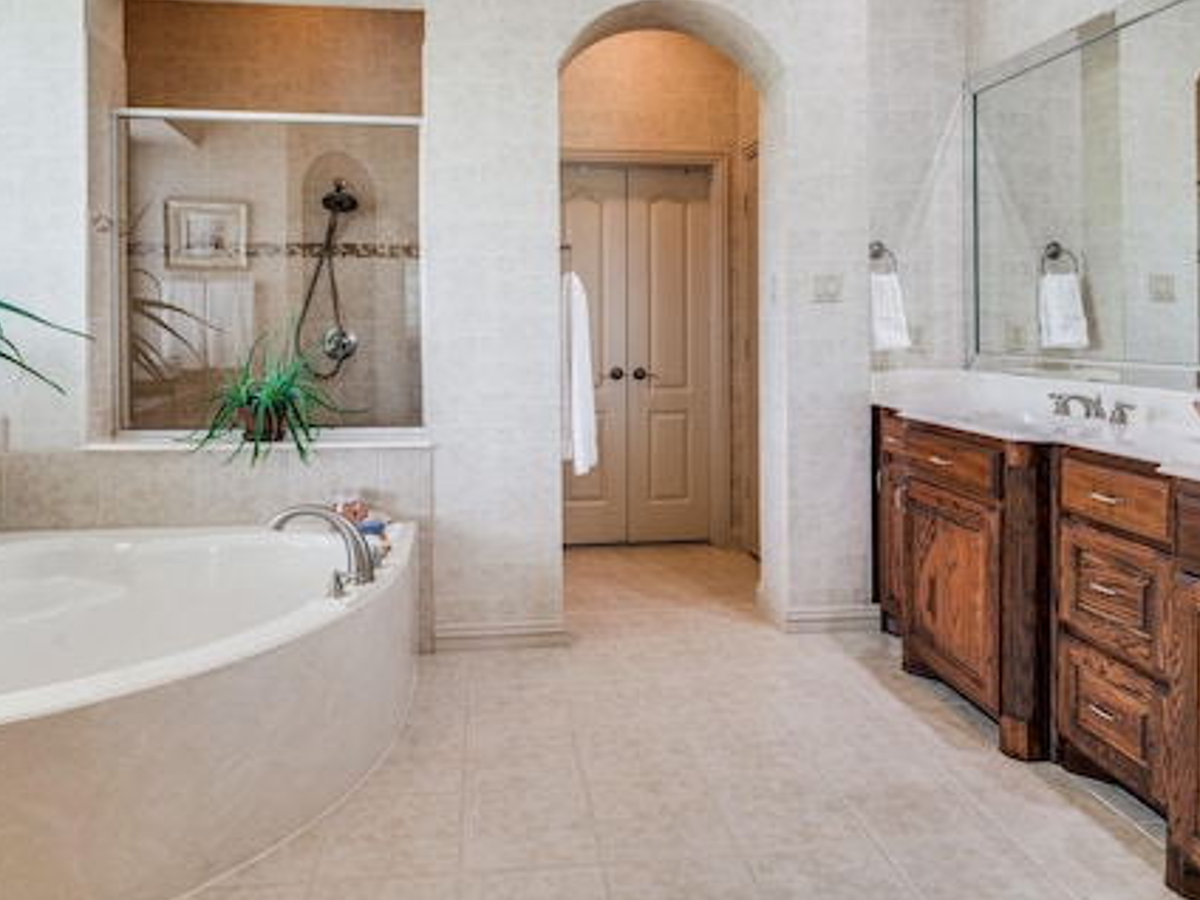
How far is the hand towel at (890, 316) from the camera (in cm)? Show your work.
Opposite edges: (881, 272), (893, 351)
True size ≈ 31.3 cm
Apparent size = √((893 - 881)² + (351 - 272)²) = 80 px
Focal length ≈ 850 px
Distance = focal length · true size / apparent size = 850 · 31.3 / 80 = 332.6 cm
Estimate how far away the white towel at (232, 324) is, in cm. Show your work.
Opposite edges: (231, 279), (233, 368)
True size ≈ 33.4 cm
Apparent size = √((233 - 231)² + (368 - 279)²) = 89 px
Distance = focal length · true size / apparent size = 850 · 33.4 / 89 = 319.0 cm
